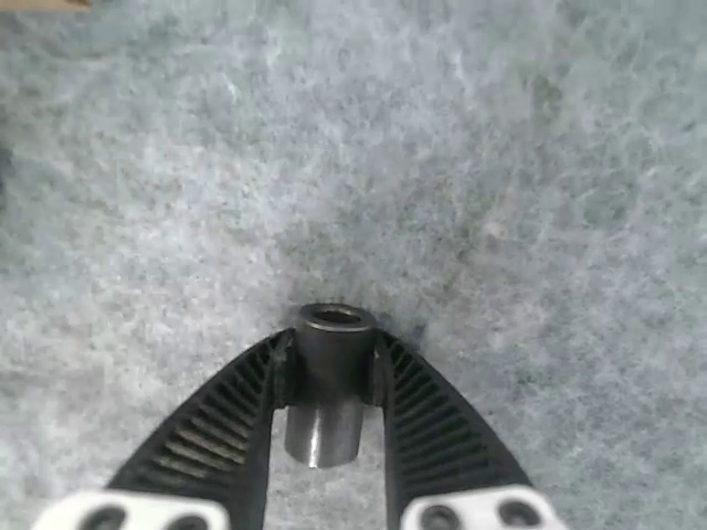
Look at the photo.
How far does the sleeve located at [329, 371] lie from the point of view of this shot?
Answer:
11 cm
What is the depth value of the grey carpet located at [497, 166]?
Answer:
11 cm
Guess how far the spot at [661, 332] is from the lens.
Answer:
12 cm
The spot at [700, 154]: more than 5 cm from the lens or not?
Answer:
Yep
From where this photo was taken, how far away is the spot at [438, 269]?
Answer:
12 cm
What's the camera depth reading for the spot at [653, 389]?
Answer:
13 cm
